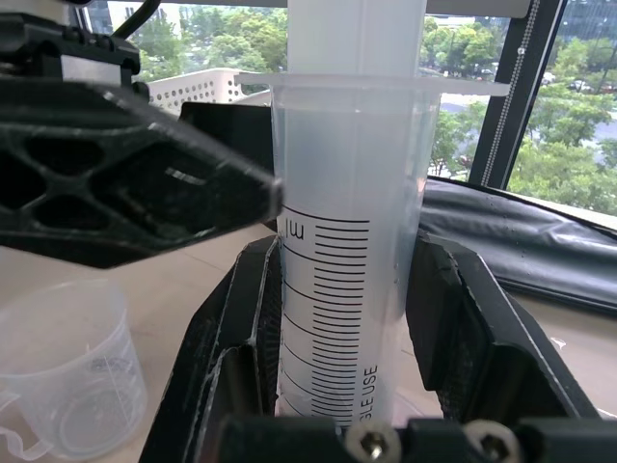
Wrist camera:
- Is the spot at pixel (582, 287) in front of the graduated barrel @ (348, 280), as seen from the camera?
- nope
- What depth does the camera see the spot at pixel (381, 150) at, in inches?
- Close to 3.0 inches.
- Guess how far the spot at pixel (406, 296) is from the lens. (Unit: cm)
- The depth is 9.4 centimeters.
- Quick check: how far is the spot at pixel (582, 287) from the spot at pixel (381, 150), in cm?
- approx 34.3 centimeters
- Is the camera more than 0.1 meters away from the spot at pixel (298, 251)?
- nope
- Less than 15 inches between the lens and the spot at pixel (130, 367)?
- yep
